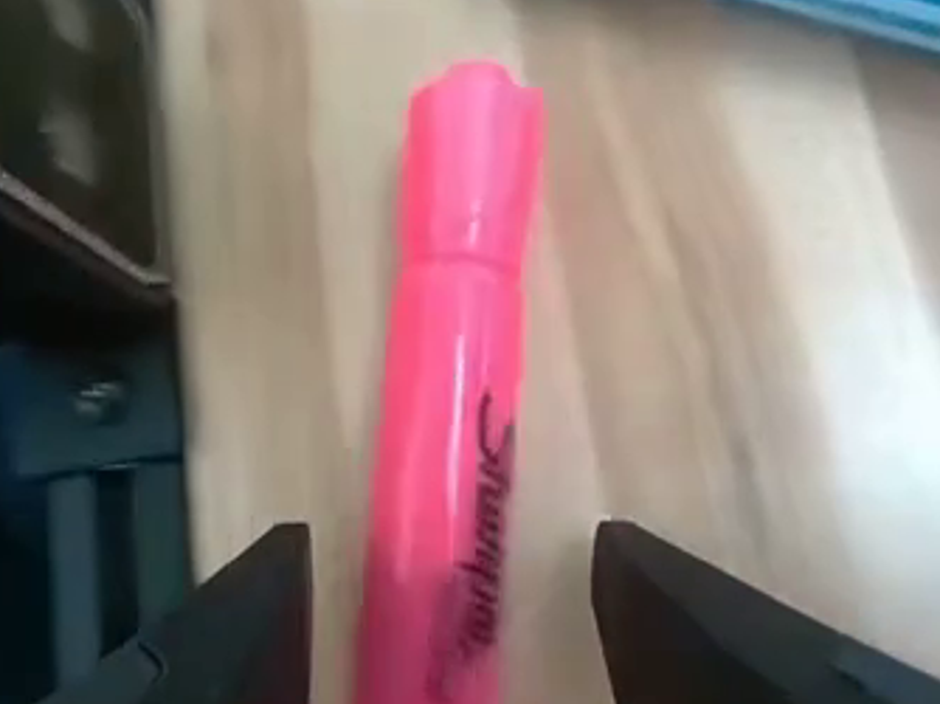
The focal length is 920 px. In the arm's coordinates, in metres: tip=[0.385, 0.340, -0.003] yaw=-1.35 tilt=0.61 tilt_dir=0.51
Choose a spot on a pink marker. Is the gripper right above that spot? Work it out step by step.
Pink marker: at (446, 474)
Where the gripper would land: (457, 554)
Gap right in the picture: about -0.001 m
Gap up in the picture: about 0.009 m
Picture right, in the arm's axes = (cos(yaw), sin(yaw)) = (cos(-1.35), sin(-1.35)) = (0.219, -0.976)
Picture up, in the arm's axes = (-sin(yaw), cos(yaw)) = (0.976, 0.219)
Move = gap right * picture right + gap up * picture up = -0.001 * (0.219, -0.976) + 0.009 * (0.976, 0.219) = (0.009, 0.003) m
New position = tip + move = (0.385, 0.340) + (0.009, 0.003) = (0.394, 0.343) m
Distance to move = sqrt(0.009^2 + 0.003^2) = 0.009 m
Lined up (within 0.02 m)? 0.009 < 0.02, so yes
